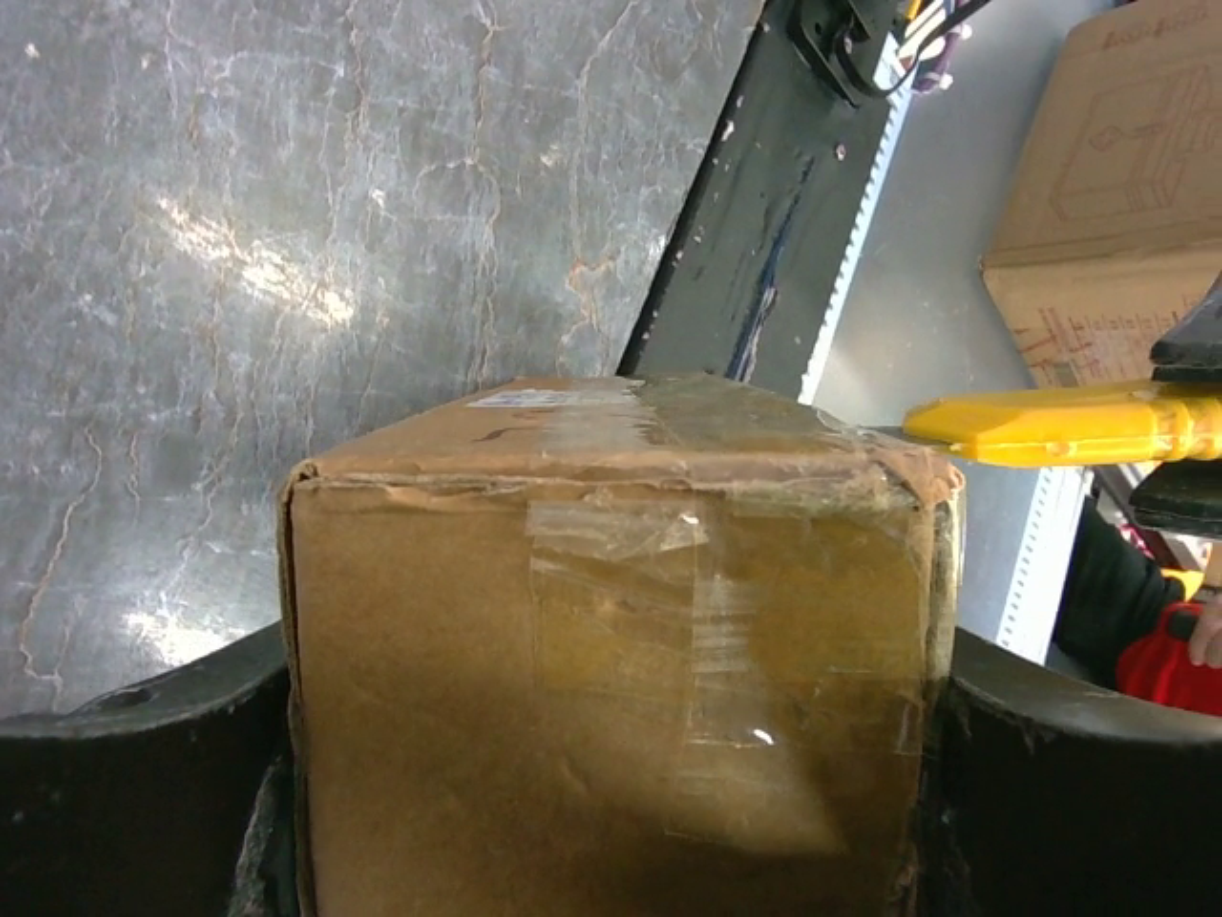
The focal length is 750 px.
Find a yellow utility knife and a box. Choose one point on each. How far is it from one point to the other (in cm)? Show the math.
Yellow utility knife: pixel (1131, 421), depth ≈ 9.4 cm
Box: pixel (621, 629), depth ≈ 7.7 cm
Offset across the image ≈ 6.9 cm
Depth offset = 9.4 − 7.7 = 1.7 cm
Total distance = √(offset across the image² + depth offset²) = √(6.9² + 1.7²) = 7.1 cm
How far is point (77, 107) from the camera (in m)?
0.20
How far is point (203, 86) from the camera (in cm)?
22.2
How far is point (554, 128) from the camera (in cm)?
30.4
